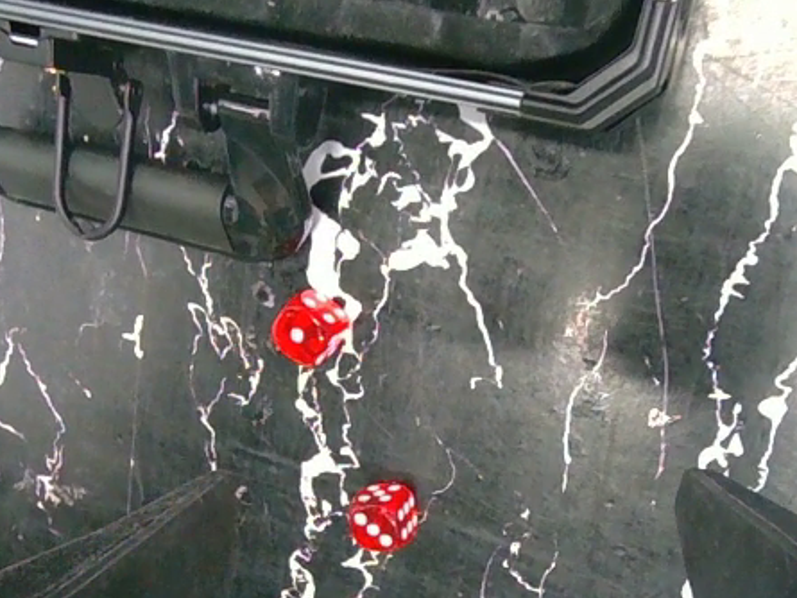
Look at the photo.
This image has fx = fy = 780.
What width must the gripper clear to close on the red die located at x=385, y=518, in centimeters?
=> Approximately 2.5 centimeters
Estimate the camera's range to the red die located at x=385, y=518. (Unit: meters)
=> Approximately 0.248 meters
